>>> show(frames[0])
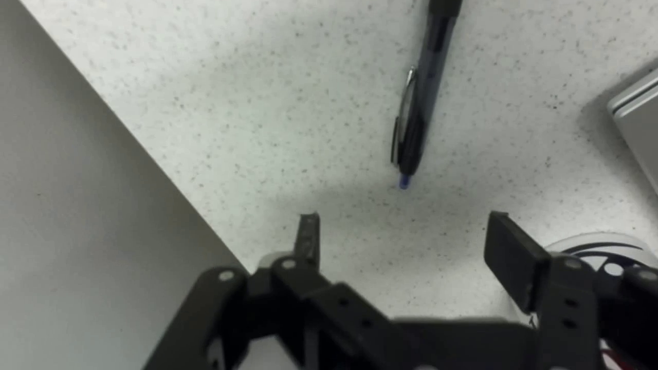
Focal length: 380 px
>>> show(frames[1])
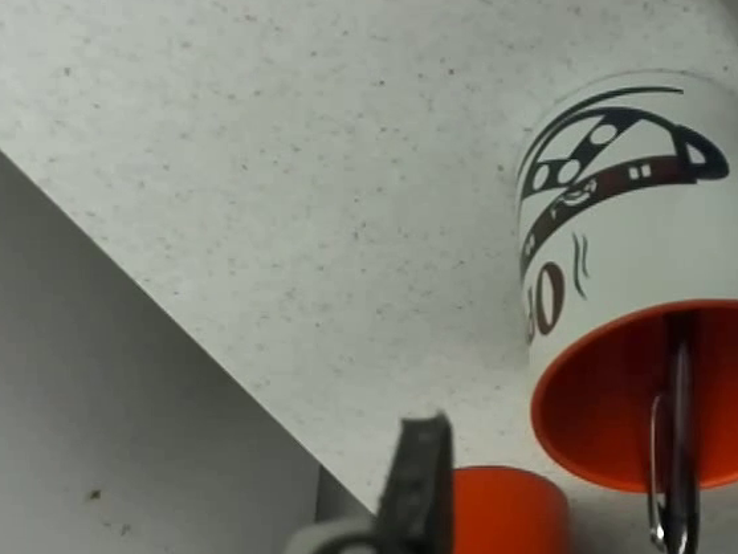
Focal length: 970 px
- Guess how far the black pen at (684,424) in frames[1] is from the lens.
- About 0.268 m from the camera.
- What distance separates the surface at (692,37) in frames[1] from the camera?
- I'd say 0.277 m.
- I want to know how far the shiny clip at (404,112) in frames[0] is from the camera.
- The shiny clip at (404,112) in frames[0] sits about 0.171 m away.
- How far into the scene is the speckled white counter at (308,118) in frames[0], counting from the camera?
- 0.175 m or so.
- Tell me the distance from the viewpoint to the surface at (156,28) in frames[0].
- The surface at (156,28) in frames[0] sits about 0.153 m away.
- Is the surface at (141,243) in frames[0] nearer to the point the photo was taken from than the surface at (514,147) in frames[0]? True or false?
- False.
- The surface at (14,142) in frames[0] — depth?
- I'd say 0.194 m.
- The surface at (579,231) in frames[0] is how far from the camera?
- Roughly 0.211 m.
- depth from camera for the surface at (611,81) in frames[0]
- Depth: 0.161 m.
